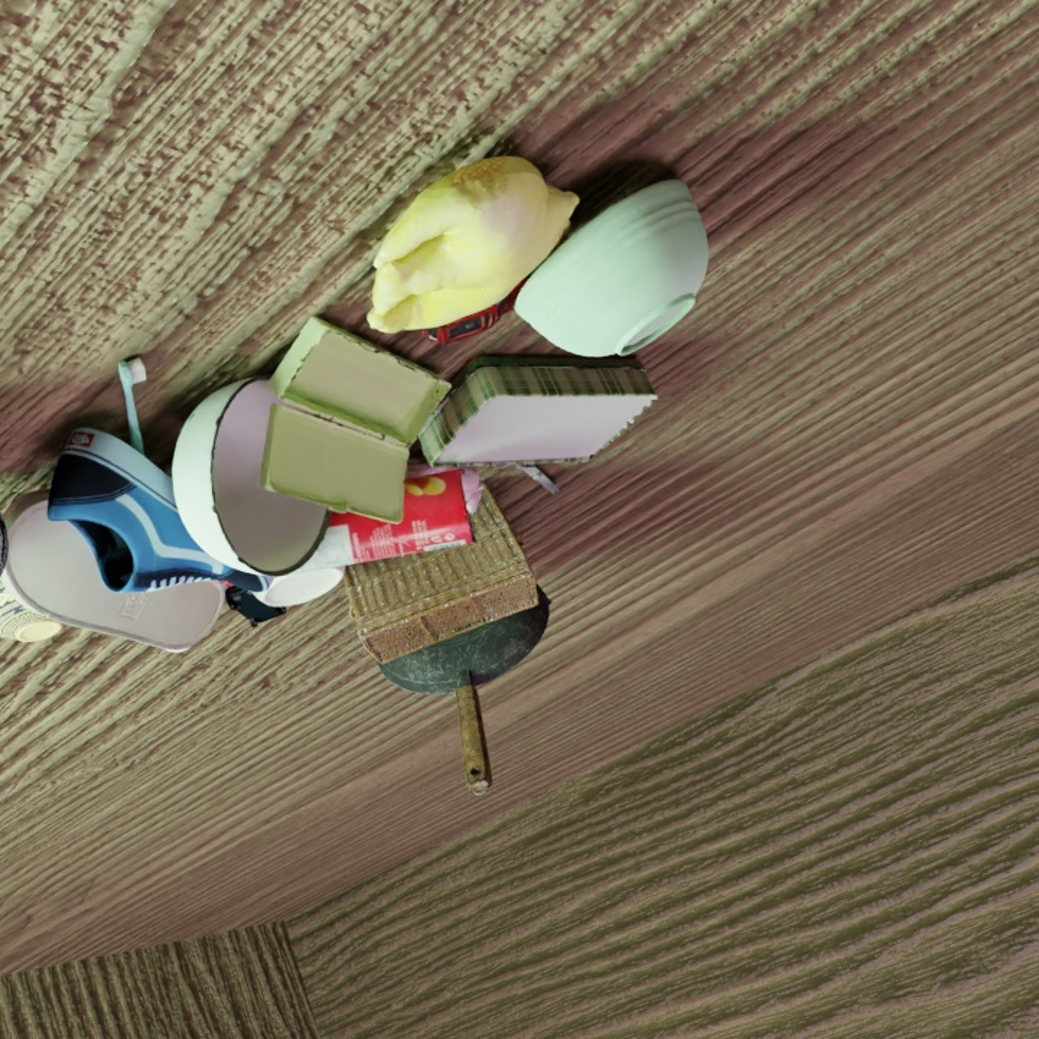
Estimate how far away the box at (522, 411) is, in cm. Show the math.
Edge pixels: (437, 408), (651, 405)
Physical size parallel to the image plane: about 19.2 cm
Size in the image = sqrt((651 - 437)^2 + (408 - 405)^2) = 214 px
Focal length: about 1320 px
Depth = focal length * physical size / size in the image = 1320 * 19.2 / 214 = 118.4 cm
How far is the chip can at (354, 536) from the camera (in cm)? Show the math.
Edge pixels: (238, 586), (471, 531)
Physical size parallel to the image plane: about 21.3 cm
Size in the image = sqrt((471 - 238)^2 + (586 - 531)^2) = 239 px
Depth = focal length * physical size / size in the image = 1320 * 21.3 / 239 = 117.6 cm
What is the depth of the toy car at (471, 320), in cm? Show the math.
Edge pixels: (425, 337), (519, 291)
Physical size parallel to the image plane: about 7.9 cm
Size in the image = sqrt((519 - 425)^2 + (337 - 291)^2) = 105 px
Depth = focal length * physical size / size in the image = 1320 * 7.9 / 105 = 99.3 cm
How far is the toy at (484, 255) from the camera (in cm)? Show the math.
Edge pixels: (374, 330), (537, 167)
Physical size parallel to the image plane: about 15.5 cm
Size in the image = sqrt((537 - 374)^2 + (330 - 167)^2) = 231 px
Depth = focal length * physical size / size in the image = 1320 * 15.5 / 231 = 88.6 cm
